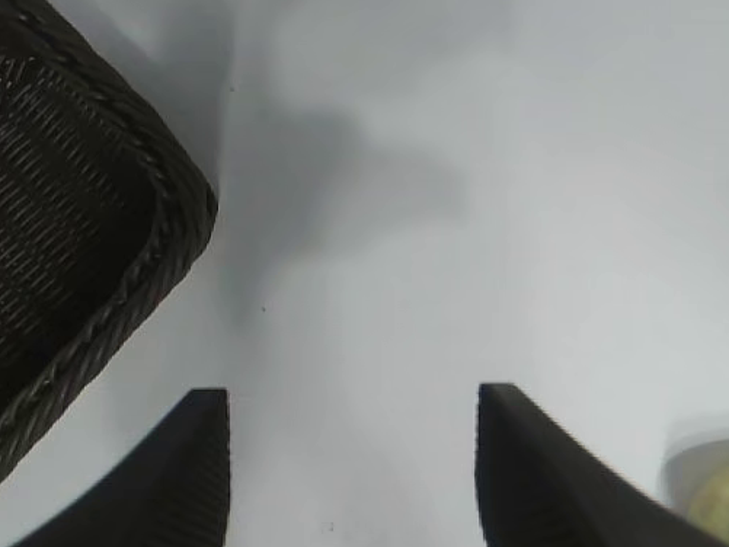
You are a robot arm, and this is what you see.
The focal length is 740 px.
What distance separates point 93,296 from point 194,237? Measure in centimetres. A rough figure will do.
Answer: approximately 7 cm
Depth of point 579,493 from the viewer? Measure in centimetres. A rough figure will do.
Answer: approximately 9 cm
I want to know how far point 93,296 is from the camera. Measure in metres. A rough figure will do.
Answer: approximately 0.34 m
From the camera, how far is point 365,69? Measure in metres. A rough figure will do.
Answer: approximately 0.33 m
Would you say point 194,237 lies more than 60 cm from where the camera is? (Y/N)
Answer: N
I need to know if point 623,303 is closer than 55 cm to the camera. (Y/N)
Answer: Y
